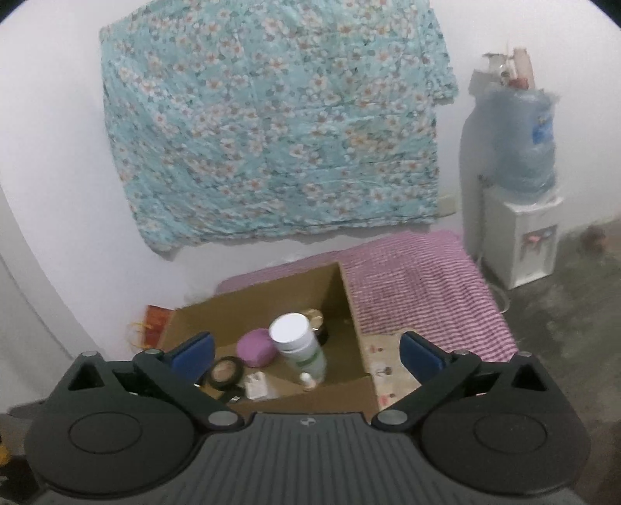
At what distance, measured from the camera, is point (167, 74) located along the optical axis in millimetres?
772

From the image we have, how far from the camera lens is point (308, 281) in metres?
0.436

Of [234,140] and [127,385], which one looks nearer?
[127,385]

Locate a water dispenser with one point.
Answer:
[520, 241]

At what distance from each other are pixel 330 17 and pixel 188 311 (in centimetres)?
92.7

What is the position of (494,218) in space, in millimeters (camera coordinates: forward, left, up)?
(913, -694, 175)

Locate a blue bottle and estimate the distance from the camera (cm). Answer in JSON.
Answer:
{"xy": [522, 136], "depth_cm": 64.7}

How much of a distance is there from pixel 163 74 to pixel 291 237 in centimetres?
80.9

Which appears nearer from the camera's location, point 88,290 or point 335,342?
point 335,342

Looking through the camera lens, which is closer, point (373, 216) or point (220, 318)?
point (220, 318)

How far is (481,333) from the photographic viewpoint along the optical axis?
35.4cm

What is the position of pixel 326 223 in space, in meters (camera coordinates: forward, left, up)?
(1.064, -0.066, 0.153)

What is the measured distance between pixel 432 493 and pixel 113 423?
0.063 m

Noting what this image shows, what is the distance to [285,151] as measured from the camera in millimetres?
927

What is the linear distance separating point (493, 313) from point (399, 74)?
79.6 cm

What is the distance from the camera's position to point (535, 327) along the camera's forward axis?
2.508 ft

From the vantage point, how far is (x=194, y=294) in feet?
4.309

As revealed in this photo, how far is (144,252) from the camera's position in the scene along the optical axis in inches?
41.70

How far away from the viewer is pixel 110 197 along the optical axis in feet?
2.985
